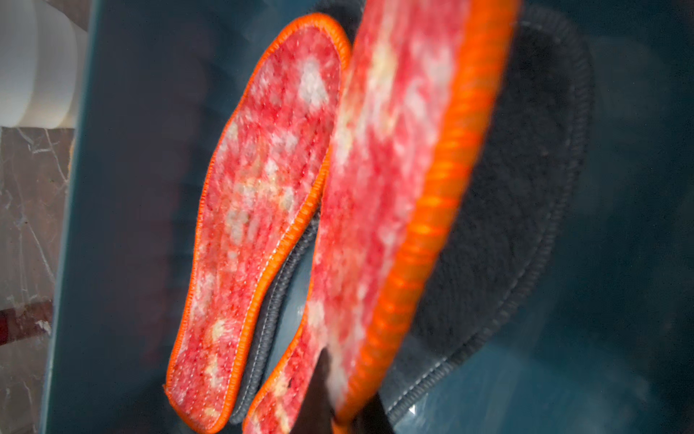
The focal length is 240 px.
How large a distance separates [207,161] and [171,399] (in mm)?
155

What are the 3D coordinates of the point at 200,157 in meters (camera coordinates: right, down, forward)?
(-0.084, -0.035, 0.148)

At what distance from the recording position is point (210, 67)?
13.5 cm

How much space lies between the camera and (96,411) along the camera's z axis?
146mm

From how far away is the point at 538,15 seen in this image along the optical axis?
8.9cm

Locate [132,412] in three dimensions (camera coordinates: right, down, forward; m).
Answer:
(-0.138, 0.120, 0.162)

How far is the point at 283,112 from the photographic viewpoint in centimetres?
12.1

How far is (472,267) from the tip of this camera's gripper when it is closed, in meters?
0.06

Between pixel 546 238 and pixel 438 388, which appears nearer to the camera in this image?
pixel 546 238

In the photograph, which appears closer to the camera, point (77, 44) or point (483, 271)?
point (483, 271)

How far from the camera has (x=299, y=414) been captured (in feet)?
0.20

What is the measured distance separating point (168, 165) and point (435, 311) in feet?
0.51

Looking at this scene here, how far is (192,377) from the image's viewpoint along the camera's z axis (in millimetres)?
161

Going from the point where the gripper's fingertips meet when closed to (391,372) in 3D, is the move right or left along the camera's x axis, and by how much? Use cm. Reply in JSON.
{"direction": "right", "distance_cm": 2.4}

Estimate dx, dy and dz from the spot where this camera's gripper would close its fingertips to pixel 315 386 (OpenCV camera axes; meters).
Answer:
(-0.007, -0.006, -0.026)

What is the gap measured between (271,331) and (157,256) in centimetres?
8.2

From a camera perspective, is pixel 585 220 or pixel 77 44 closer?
pixel 585 220

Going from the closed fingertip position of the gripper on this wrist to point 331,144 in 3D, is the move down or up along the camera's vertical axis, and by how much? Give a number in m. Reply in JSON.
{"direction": "up", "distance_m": 0.079}

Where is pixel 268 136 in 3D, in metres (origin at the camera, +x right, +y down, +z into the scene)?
(-0.036, -0.039, 0.126)

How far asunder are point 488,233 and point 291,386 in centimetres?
8.6

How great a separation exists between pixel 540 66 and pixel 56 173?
443 millimetres

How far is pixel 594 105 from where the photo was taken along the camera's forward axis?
0.09m

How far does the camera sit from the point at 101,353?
14.0 centimetres

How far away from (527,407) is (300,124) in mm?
148

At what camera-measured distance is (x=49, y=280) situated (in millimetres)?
293

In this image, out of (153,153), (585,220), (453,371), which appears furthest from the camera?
(153,153)

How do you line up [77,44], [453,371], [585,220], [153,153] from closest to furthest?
[585,220] < [453,371] < [153,153] < [77,44]
